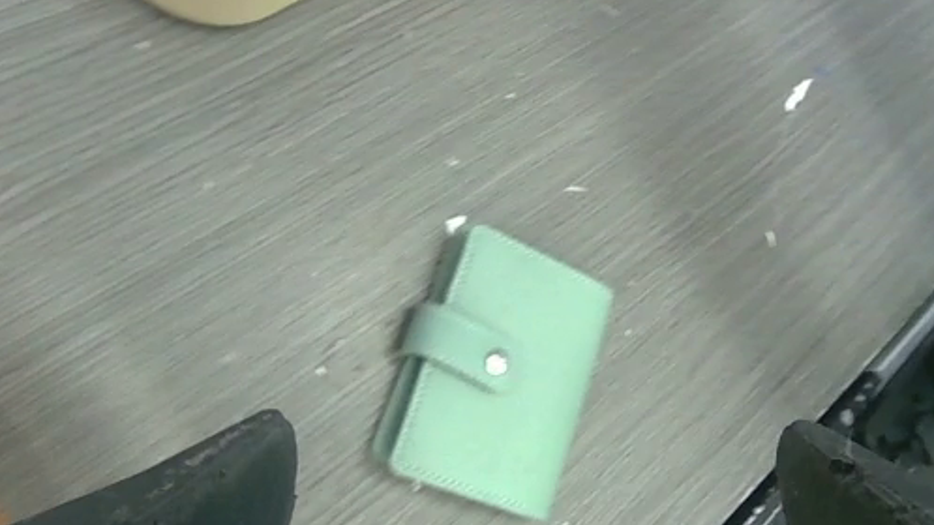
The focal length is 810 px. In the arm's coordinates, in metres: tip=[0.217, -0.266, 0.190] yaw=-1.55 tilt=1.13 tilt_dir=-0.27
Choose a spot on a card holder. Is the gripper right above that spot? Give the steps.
Card holder: pixel (499, 342)
Where the gripper would land: (294, 460)
Gap right in the image ≈ 0.072 m
Gap up in the image ≈ 0.047 m
Image right, in the arm's axes = (cos(yaw), sin(yaw)) = (cos(-1.55), sin(-1.55)) = (0.021, -1.000)
Image up, in the arm's axes = (-sin(yaw), cos(yaw)) = (1.000, 0.021)
Move = gap right * image right + gap up * image up = 0.072 * (0.021, -1.000) + 0.047 * (1.000, 0.021) = (0.049, -0.071) m
Goal = tip + move = (0.217, -0.266) + (0.049, -0.071) = (0.266, -0.337) m
Length of the move = sqrt(0.049^2 + (-0.071)^2) = 0.086 m
Lined up (within 0.02 m)? 0.086 >= 0.02, so no
